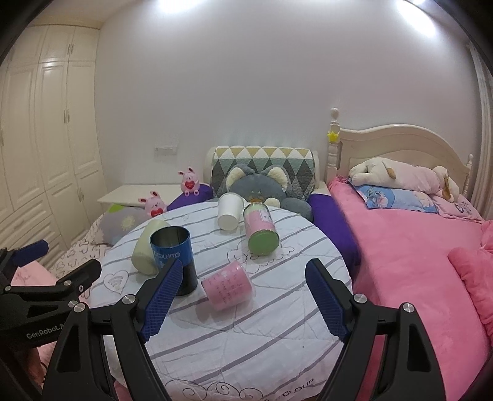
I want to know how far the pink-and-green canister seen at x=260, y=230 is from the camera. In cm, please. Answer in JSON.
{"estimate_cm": 36.6}
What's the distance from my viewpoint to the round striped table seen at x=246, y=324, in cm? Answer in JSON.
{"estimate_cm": 24.4}
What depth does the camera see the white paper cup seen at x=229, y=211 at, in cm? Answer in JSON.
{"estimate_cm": 46.7}
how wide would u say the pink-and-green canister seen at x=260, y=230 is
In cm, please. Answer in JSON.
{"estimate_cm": 6.2}
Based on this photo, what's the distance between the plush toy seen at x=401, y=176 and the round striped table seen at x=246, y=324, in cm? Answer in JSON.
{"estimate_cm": 126.3}
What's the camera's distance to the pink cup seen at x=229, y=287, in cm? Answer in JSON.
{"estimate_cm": 25.7}
